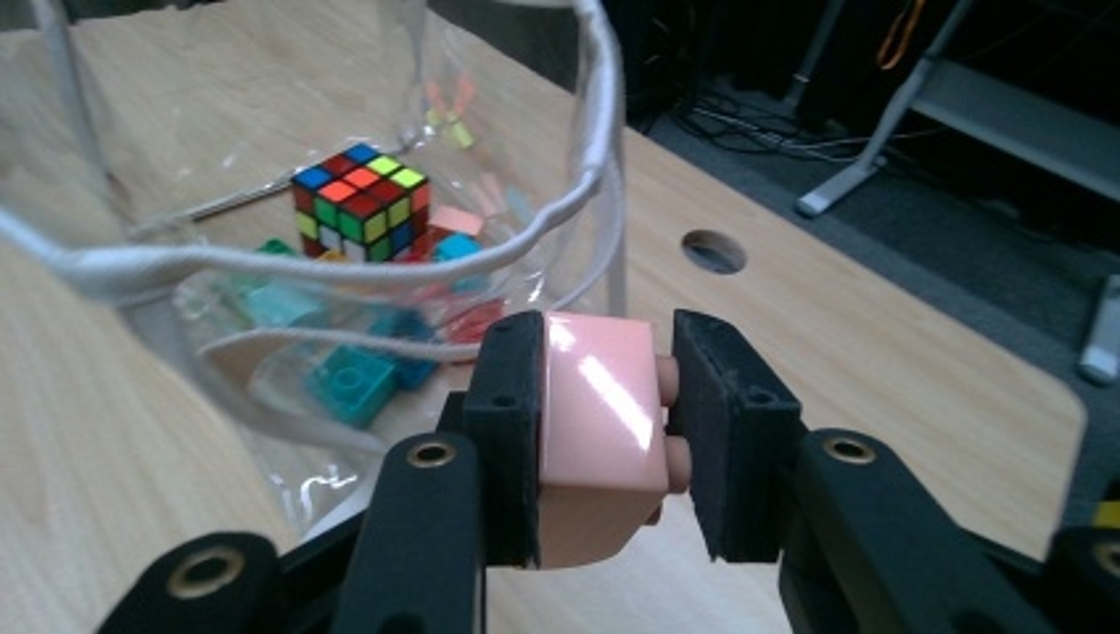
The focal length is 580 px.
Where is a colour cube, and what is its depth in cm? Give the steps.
Location: (363, 196)
Opposite edges: (294, 202), (429, 202)
Size in the image = 429 − 294 = 135 px
Physical size ≈ 7.5 cm
Depth = focal length × physical size ÷ size in the image = 580 × 7.5 ÷ 135 = 32.2 cm
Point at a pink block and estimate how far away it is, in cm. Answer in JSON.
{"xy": [603, 474], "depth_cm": 8.1}
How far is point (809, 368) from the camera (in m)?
0.363
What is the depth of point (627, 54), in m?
1.659
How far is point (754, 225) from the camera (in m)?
0.459
